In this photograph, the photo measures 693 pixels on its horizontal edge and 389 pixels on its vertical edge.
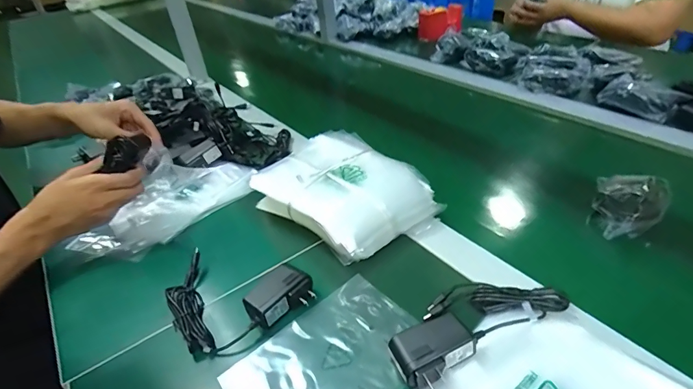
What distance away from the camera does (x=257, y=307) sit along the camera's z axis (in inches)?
16.57

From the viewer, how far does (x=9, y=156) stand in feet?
2.395

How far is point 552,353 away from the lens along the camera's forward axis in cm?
35.4

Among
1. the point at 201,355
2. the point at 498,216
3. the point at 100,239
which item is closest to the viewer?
the point at 201,355

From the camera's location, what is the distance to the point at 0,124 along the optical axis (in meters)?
0.646

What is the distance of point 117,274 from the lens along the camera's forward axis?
53.9cm

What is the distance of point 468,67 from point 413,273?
0.663 m

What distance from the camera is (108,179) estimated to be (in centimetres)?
53.2

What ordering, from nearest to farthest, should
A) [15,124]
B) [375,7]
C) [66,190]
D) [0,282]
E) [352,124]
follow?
[0,282] → [66,190] → [15,124] → [375,7] → [352,124]

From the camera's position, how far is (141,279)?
543mm

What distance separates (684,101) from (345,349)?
0.739 m

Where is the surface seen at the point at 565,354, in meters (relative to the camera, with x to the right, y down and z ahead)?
(0.190, 0.139, 0.352)

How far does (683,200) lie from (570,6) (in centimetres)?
58.7

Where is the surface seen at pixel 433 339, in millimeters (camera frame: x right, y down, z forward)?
(80, 134, 373)

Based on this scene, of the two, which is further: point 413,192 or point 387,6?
point 387,6

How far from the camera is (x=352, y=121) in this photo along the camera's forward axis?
1548 millimetres

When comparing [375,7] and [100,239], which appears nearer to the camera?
[100,239]

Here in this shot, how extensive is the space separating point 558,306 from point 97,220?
56.8 cm

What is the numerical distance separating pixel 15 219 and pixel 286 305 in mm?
360

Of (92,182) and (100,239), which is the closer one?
(92,182)

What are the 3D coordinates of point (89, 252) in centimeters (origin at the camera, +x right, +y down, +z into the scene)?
(-37.7, 8.5, 59.3)

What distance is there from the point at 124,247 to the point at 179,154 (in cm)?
22.6

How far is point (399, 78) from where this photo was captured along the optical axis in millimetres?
1485
